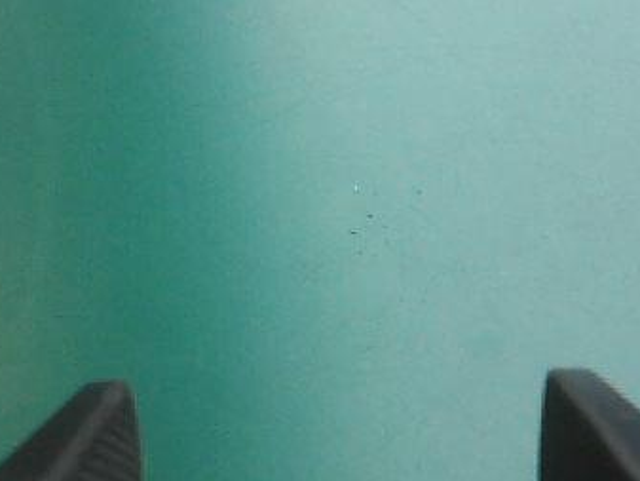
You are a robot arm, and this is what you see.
The surface at (479, 189) appears at a camera distance of 18.9 inches.
Of the surface at (602, 194) and the surface at (435, 38), the one in front from the camera's view is the surface at (602, 194).
The surface at (407, 438) lies at roughly 16.2 inches from the camera.
The estimated depth of the surface at (198, 310) from the camera is 18.0 inches.
The estimated depth of the surface at (169, 354) from the camera is 17.5 inches.
The depth at the surface at (29, 67) is 22.0 inches.
